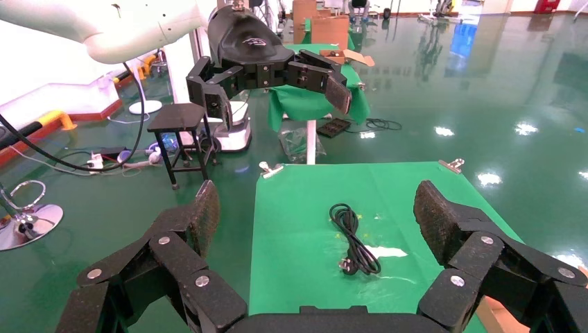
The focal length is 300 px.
[request] how much further is the spot at (511, 177) than the spot at (145, 260) from the cam
I need it in feet.
[reply] 6.4 ft.
[request] Find the distance between the spot at (477, 137) and the camera. I need it in feet.
[reply] 8.4 ft.
[request] Need depth of the spot at (399, 123) from the camera. I need it in feet.
[reply] 9.3 ft.
[request] What's the camera depth reading for the spot at (434, 110) in feet?
[reply] 9.9 ft.
[request] How far off is the spot at (523, 169) from whoever took this picture in feet?
[reply] 7.0 ft.
[request] depth of the spot at (331, 270)
I need it in feet.
[reply] 2.0 ft.
[request] Kindly provide the distance between the spot at (399, 123) and the spot at (331, 270). I need it in feet.
[reply] 8.2 ft.
